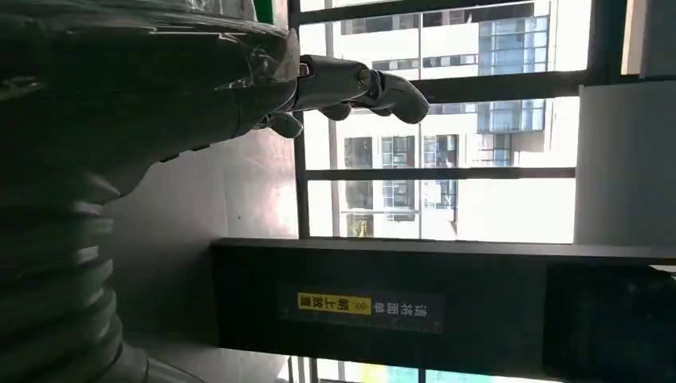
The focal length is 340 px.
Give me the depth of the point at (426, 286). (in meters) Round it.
I'd estimate 0.39 m.
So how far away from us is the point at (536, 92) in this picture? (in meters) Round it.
It's 1.65 m away.
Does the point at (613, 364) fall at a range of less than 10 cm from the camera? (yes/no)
No.
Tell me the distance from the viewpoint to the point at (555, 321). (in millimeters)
359 mm from the camera.
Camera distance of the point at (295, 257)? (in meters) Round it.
Around 0.43 m.
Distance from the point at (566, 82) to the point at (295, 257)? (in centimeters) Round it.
That's roughly 173 cm.
